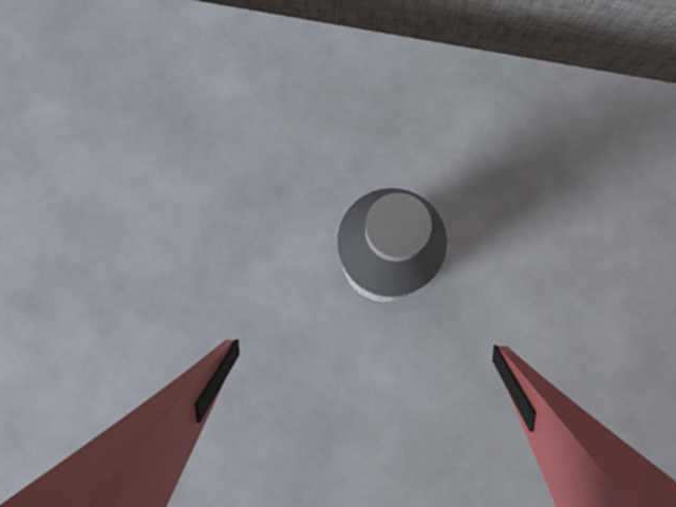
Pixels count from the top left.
The distance from the camera to the bottle at pixel column 392, row 241 is 20 cm.
The spot at column 179, row 163 lies at roughly 35 cm from the camera.
Relative to the camera, the spot at column 52, row 75 sits at a depth of 37 cm.
The bottle at pixel column 392, row 241 and the spot at column 179, row 163 are 22 cm apart.
Of the spot at column 184, row 501 and the spot at column 22, row 89, the one in front from the camera's view is the spot at column 184, row 501.
The distance from the camera to the spot at column 285, row 294 is 33 cm.
